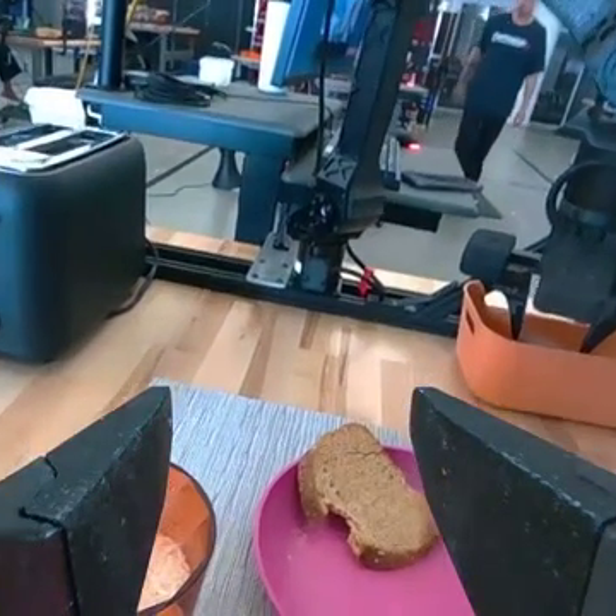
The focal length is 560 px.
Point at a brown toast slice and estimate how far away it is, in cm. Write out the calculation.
Pixel: (353, 486)
Edge pixels: (316, 446), (410, 563)
Span in pixels = sqrt((410 - 316)^2 + (563 - 446)^2) = 150 px
Physical span: about 9.5 cm
Distance from the camera = focal length * physical span / span in pixels = 560 * 9.5 / 150 = 35.5 cm
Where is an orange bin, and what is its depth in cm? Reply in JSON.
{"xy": [611, 387], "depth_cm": 50.2}
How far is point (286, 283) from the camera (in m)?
0.681
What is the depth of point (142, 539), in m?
0.086
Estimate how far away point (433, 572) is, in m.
0.350
